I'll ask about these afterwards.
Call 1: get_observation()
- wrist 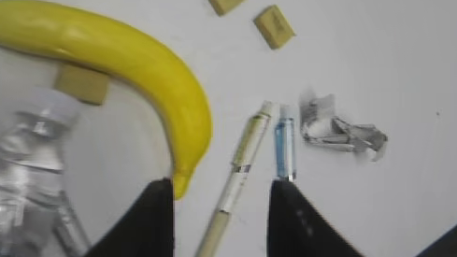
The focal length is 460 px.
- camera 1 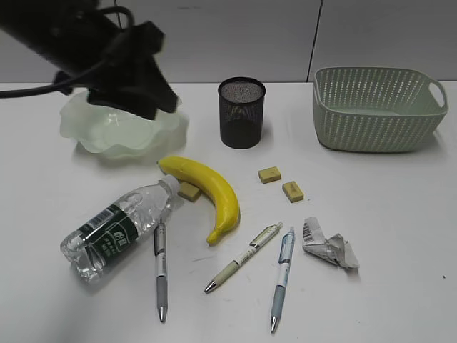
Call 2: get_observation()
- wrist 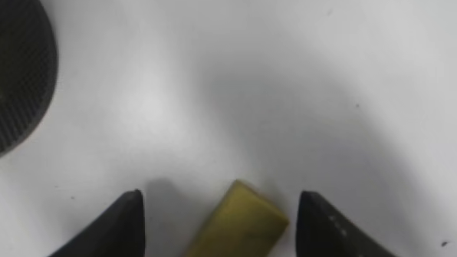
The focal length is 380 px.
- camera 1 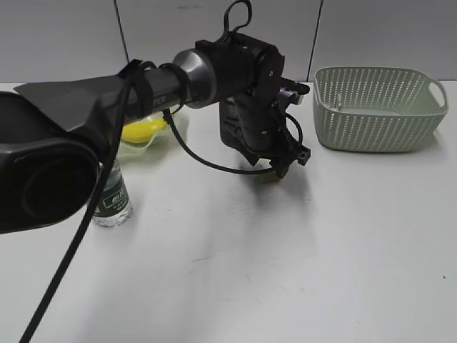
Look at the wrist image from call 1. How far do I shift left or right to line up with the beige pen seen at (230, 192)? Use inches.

It's 0.4 inches right.

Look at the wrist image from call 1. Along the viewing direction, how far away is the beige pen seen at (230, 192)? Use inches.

It's about 13.9 inches away.

